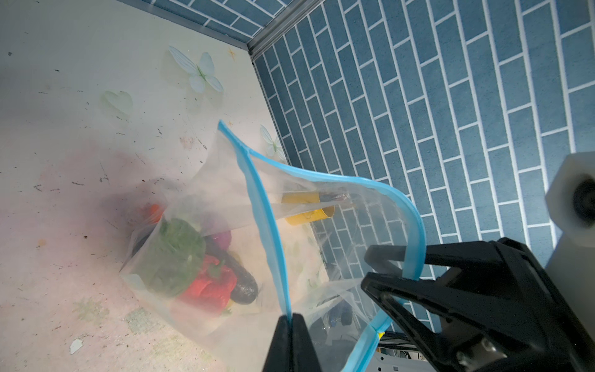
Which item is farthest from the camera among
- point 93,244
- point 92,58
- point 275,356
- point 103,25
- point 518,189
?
point 518,189

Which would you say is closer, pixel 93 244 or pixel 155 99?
pixel 93 244

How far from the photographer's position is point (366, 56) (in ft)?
1.732

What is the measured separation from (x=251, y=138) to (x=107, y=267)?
1.226ft

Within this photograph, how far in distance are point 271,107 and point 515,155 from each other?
636mm

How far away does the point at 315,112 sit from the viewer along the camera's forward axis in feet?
2.079

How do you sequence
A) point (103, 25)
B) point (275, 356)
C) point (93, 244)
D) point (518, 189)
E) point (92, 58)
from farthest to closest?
point (518, 189) > point (103, 25) > point (92, 58) > point (93, 244) > point (275, 356)

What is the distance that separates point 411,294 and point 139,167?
35.8 cm

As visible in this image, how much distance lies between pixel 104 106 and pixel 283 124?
19.13 inches

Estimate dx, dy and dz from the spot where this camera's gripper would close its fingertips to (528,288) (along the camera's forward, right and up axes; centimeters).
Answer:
(2.6, 13.9, 0.5)

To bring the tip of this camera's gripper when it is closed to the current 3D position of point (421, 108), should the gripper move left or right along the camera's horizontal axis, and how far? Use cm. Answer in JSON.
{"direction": "right", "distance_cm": 32.2}

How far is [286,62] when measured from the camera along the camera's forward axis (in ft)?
2.060

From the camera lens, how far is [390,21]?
0.485 meters

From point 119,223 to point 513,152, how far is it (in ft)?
2.449

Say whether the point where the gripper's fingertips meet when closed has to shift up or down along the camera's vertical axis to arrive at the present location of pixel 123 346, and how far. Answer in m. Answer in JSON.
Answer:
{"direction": "down", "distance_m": 0.110}

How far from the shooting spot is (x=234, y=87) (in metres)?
0.514

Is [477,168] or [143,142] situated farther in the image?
[477,168]

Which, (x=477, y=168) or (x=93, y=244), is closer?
(x=93, y=244)

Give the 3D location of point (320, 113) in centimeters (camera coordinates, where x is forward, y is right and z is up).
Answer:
(62.7, 9.4, 25.0)

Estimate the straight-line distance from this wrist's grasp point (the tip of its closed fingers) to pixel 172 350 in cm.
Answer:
29.1

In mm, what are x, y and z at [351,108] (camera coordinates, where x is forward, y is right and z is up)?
(581, 174, 247)

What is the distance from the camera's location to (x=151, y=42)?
1.185ft

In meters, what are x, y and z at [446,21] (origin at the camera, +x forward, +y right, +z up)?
(0.441, 0.331, 0.359)

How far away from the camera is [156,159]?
32.6cm

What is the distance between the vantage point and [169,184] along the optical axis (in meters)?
0.335

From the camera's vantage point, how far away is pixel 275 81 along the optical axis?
0.662 m

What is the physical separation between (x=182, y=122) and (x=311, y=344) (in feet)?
1.338
